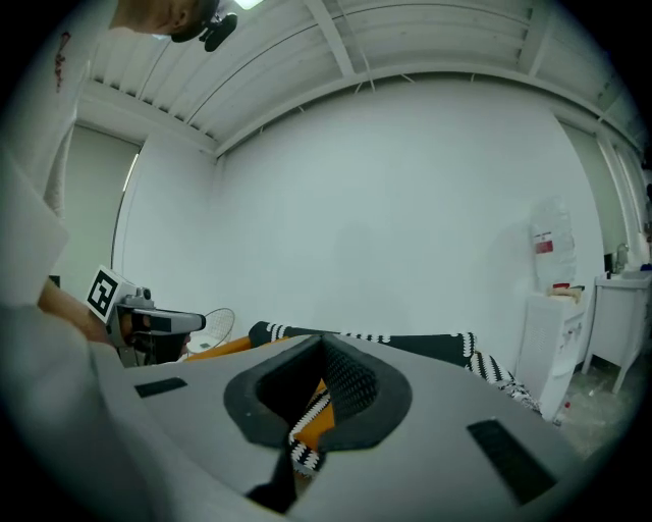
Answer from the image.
Q1. Ranking the spot at pixel (x=279, y=149) and the spot at pixel (x=402, y=314) by distance from the camera, which comes out farther?
A1. The spot at pixel (x=279, y=149) is further.

Q2. Is the spot at pixel (x=377, y=139) nearer to the camera than the spot at pixel (x=396, y=323), or the other way round?
A2. The spot at pixel (x=396, y=323), by the look of it.

Q3. I need to know: is the spot at pixel (x=302, y=239) nearer the camera than the spot at pixel (x=263, y=212) is? Return a boolean.
A3. true

Q4. The spot at pixel (x=182, y=307) is how far from the camera?
A4. Estimated at 50 inches.

Q5. Give an estimate of the distance between the spot at pixel (x=396, y=323) and the spot at pixel (x=263, y=212).
A5. Somewhere around 54 inches.

